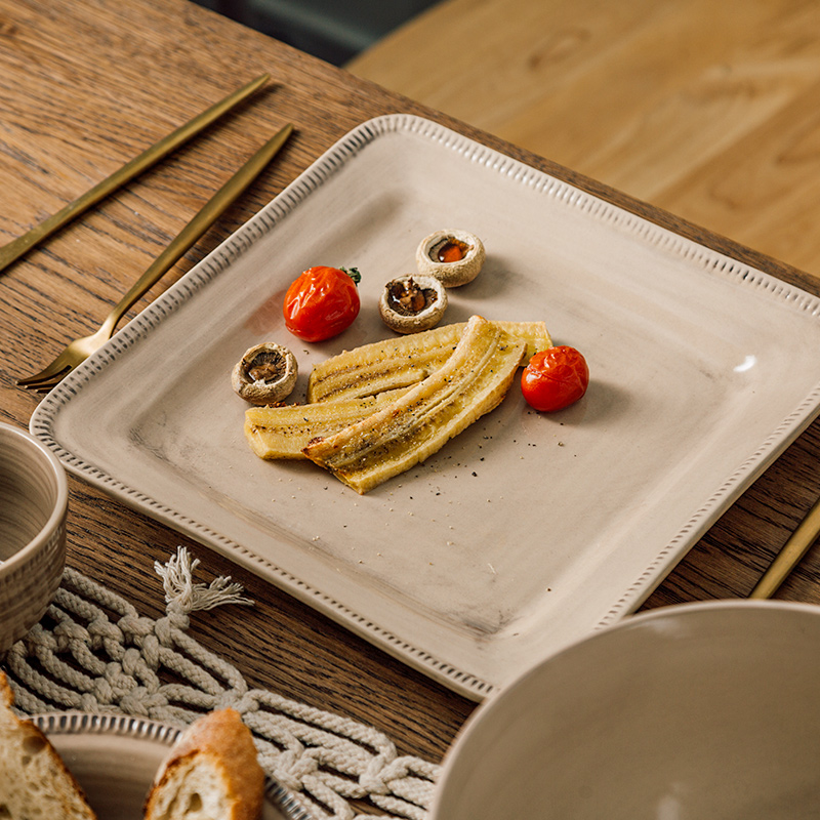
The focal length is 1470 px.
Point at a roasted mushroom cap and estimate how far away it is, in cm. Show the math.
Pixel: (412, 303)
Edge pixels: (379, 312), (446, 294)
Size in pixels = √((446 - 379)² + (312 - 294)²) = 69 px
Real size ≈ 3.4 cm
Depth = focal length × real size / size in pixels = 1470 × 3.4 / 69 = 72.4 cm
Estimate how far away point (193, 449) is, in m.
0.684
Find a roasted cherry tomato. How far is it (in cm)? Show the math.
Pixel: (322, 302)
Edge pixels: (290, 331), (357, 271)
Size in pixels = √((357 - 290)² + (331 - 271)²) = 90 px
Real size ≈ 4.4 cm
Depth = focal length × real size / size in pixels = 1470 × 4.4 / 90 = 71.9 cm
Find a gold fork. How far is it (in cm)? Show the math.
Pixel: (159, 265)
Edge pixels: (40, 388), (292, 126)
Size in pixels = √((292 - 40)² + (388 - 126)²) = 364 px
Real size ≈ 18.4 cm
Depth = focal length × real size / size in pixels = 1470 × 18.4 / 364 = 74.3 cm
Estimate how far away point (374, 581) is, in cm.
63.4
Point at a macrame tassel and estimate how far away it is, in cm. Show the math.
Pixel: (193, 590)
Edge pixels: (154, 569), (251, 606)
Size in pixels = √((251 - 154)² + (606 - 569)²) = 104 px
Real size ≈ 4.4 cm
Depth = focal length × real size / size in pixels = 1470 × 4.4 / 104 = 62.2 cm
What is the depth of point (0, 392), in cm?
69.6
